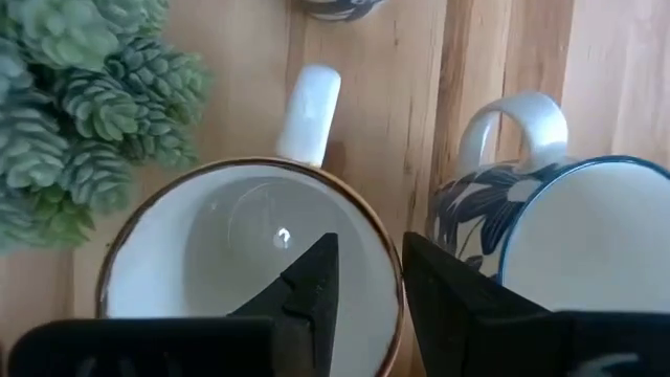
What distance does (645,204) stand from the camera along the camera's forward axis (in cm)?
13.2

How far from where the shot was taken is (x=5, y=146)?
0.295 ft

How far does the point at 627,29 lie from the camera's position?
0.232 m

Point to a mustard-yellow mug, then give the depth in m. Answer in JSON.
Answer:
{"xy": [246, 251], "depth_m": 0.132}

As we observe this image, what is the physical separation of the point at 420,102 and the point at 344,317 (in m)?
0.152

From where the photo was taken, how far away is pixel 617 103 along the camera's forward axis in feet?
0.776

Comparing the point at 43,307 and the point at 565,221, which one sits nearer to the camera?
the point at 565,221

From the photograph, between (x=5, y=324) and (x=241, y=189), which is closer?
(x=241, y=189)

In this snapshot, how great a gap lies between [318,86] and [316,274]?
6.8cm

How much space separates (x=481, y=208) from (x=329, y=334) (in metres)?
0.093

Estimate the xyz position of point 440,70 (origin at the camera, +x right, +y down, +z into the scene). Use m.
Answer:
(0.064, -0.077, 0.220)

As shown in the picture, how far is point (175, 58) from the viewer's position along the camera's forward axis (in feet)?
0.406

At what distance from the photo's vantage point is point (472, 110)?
0.225 m

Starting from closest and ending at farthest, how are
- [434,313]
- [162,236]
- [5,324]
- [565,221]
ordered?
[434,313]
[162,236]
[565,221]
[5,324]

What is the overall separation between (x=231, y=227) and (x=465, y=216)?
0.101 meters

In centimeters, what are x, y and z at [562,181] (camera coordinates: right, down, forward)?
(8.0, -0.3, 12.2)

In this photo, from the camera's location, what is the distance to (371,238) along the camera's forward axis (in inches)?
4.28

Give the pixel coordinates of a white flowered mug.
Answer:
(544, 224)

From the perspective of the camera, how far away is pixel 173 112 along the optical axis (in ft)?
0.411
